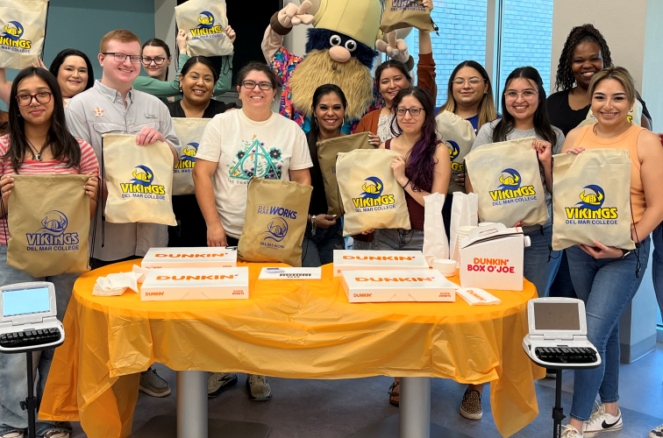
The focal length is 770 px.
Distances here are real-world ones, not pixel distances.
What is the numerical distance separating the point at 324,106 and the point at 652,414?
85.4 inches

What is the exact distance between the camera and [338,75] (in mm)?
4347

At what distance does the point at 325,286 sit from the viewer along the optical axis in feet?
9.68

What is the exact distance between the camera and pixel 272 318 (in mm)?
2668

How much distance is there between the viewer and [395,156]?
131 inches

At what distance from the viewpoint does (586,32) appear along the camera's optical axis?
3.83 meters

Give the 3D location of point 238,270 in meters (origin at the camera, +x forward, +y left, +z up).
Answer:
(2.95, 0.36, -0.20)

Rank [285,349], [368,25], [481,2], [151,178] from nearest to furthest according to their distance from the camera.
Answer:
1. [285,349]
2. [151,178]
3. [368,25]
4. [481,2]

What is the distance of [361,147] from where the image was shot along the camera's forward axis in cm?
367

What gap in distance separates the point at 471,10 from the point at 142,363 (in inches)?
146

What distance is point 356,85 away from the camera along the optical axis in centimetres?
435

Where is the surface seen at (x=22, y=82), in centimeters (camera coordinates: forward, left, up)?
(302, 123, 54)

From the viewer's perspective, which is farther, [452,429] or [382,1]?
[382,1]

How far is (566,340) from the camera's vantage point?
2484 millimetres

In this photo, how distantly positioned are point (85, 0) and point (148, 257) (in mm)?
4279

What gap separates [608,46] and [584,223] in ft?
5.02

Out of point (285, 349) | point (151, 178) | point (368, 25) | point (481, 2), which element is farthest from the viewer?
point (481, 2)

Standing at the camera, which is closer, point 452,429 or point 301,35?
point 452,429

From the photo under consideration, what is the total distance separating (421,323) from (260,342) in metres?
0.56

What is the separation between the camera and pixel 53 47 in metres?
6.45

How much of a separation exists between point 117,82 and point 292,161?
88 centimetres

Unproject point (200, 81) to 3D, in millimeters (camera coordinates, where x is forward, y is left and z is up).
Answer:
(4009, 689, 721)

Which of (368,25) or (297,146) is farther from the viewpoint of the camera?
(368,25)
